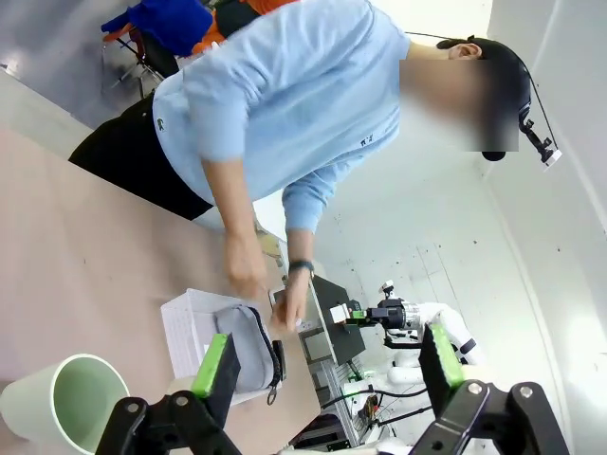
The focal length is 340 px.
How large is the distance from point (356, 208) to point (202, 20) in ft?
7.497

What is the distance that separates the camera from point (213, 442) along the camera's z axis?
85mm

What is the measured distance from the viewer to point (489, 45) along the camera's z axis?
1.785 feet

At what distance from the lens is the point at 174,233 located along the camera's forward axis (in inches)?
27.68

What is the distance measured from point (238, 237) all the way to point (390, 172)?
2767 mm

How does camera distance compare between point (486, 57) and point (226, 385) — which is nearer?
point (226, 385)

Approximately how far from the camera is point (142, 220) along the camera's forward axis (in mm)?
620

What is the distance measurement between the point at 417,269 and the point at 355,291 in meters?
0.628

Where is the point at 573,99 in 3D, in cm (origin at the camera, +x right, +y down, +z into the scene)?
(176.0, -87.4, 161.9)

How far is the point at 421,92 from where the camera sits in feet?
2.001

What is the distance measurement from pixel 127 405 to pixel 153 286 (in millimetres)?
533

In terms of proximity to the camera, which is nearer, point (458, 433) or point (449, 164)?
point (458, 433)

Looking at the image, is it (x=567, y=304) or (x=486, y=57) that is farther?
(x=567, y=304)

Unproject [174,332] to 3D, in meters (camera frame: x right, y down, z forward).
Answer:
(-0.224, 0.173, 0.552)

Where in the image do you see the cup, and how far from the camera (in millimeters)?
(67, 403), 274 millimeters

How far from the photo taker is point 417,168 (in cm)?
313.1

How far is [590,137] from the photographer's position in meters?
1.585

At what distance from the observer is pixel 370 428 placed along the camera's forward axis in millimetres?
2001
